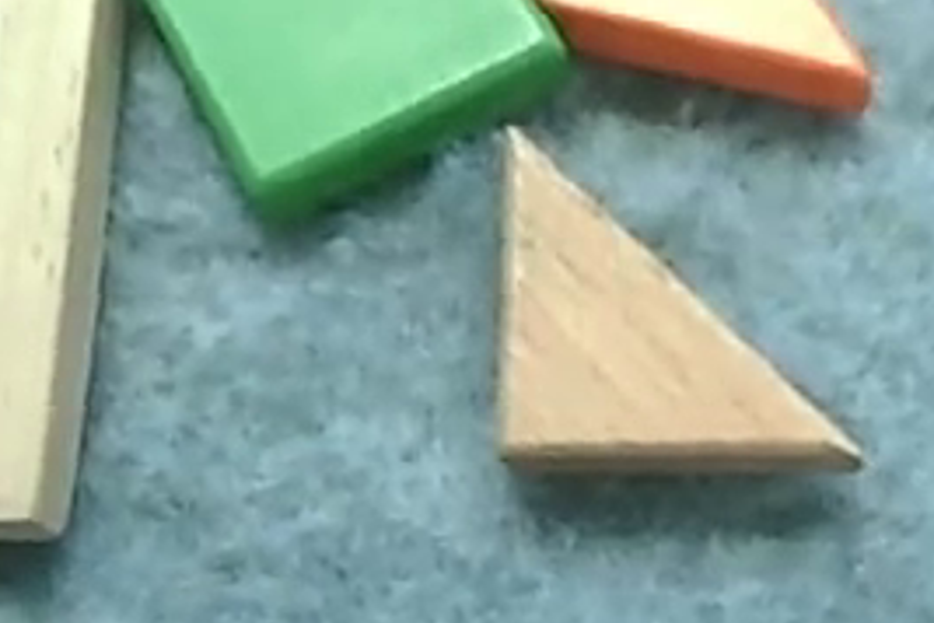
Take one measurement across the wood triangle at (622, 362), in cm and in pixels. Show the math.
True size ≈ 2.4 cm
Edge pixels: (521, 470), (691, 289)
Apparent size = √((691 - 521)² + (470 - 289)²) = 248 px
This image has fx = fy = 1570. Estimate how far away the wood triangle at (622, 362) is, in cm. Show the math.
Distance from the camera = focal length · true size / apparent size = 1570 · 2.4 / 248 = 15.2 cm
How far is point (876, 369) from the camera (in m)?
0.16
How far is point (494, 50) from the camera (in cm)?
16.4
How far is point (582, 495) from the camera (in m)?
0.16
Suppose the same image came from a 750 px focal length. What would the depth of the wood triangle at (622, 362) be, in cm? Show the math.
Distance from the camera = focal length · true size / apparent size = 750 · 2.4 / 248 = 7.3 cm
